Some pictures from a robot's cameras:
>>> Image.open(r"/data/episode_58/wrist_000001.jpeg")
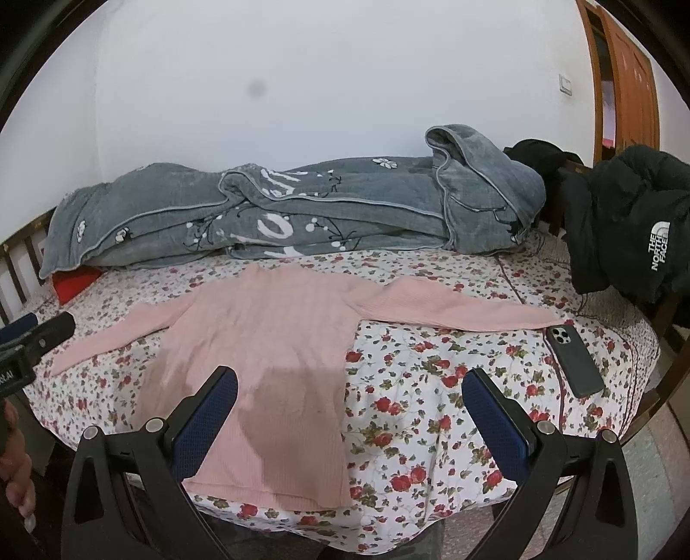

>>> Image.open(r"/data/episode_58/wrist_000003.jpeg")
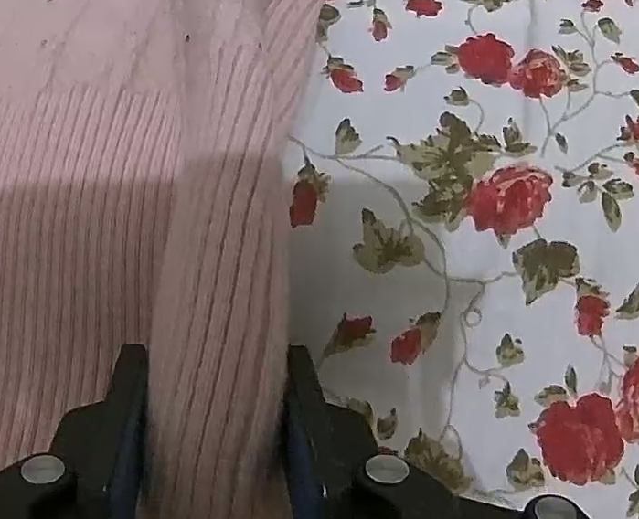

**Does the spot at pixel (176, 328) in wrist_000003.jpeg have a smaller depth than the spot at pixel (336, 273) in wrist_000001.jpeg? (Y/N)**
Y

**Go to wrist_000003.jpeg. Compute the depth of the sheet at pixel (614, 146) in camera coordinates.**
13.2 cm

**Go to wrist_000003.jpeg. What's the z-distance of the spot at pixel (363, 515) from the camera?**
7.5 cm

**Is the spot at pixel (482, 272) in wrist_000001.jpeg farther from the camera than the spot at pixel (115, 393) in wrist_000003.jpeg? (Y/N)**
Y

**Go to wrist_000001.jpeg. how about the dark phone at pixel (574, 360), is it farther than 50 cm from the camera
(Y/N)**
N

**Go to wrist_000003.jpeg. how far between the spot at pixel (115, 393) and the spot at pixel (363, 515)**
4.6 cm

